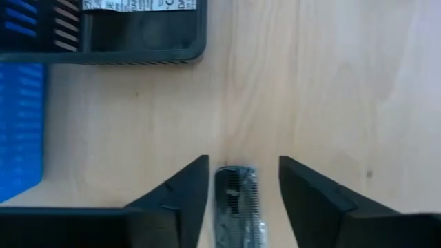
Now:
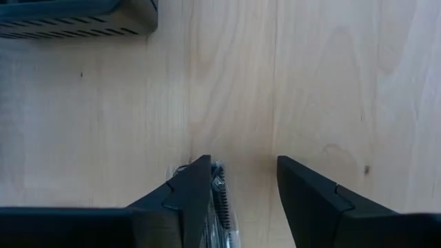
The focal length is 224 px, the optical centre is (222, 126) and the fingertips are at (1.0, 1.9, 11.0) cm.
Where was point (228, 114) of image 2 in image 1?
[257, 127]
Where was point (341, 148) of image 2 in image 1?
[347, 154]
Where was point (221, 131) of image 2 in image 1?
[251, 140]
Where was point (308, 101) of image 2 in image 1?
[320, 118]
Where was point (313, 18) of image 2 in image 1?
[325, 55]
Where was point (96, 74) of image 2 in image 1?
[149, 93]
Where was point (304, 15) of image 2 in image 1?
[318, 52]
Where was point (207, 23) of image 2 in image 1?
[241, 55]
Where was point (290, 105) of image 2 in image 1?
[306, 121]
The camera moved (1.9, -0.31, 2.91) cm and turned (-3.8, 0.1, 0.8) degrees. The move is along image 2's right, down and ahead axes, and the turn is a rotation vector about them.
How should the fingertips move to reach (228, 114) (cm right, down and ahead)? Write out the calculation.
In image 1: (257, 127)
Lens distortion: small
Without the rotation = (257, 127) rotated by (3.8, -0.1, -0.8) degrees = (257, 112)
Shift in x = 257 - 228 = 29 px
Pixels from centre = 257 - 222 = 35 px
Depth = (focal length * move right - pixels from centre * move ahead) / shift = (224 * 1.9 - 35 * 2.91) / 29 = (425.6 - 101.85) / 29 = 323.75 / 29 = 11.2 cm
Right of the camera = (x - centre x) * depth / focal length = (228 - 222) * 11.2 / 224 = 0.3 cm
Down from the camera = (y - centre y) * depth / focal length = (114 - 126) * 11.2 / 224 = -0.6 cm
Offset = (right, down, depth) - fingertips = (0.3, -0.6, 11.2) - (1.0, 1.9, 11.0) = (-0.7, -2.5, 0.2) cm
Is that point where the fingertips would close? no
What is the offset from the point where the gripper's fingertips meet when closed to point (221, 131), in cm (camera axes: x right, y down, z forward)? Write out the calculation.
In image 1: (251, 140)
Lens distortion: small
Without the rotation = (251, 140) rotated by (3.8, -0.1, -0.8) degrees = (251, 125)
Shift in x = 251 - 221 = 30 px
Pixels from centre = 251 - 222 = 29 px
Depth = (focal length * move right - pixels from centre * move ahead) / shift = (224 * 1.9 - 29 * 2.91) / 30 = (425.6 - 84.39) / 30 = 341.21 / 30 = 11.4 cm
Right of the camera = (x - centre x) * depth / focal length = (221 - 222) * 11.4 / 224 = -0.1 cm
Down from the camera = (y - centre y) * depth / focal length = (131 - 126) * 11.4 / 224 = 0.3 cm
Offset = (right, down, depth) - fingertips = (-0.1, 0.3, 11.4) - (1.0, 1.9, 11.0) = (-1.1, -1.6, 0.4) cm
Is that point where the fingertips would close? maybe
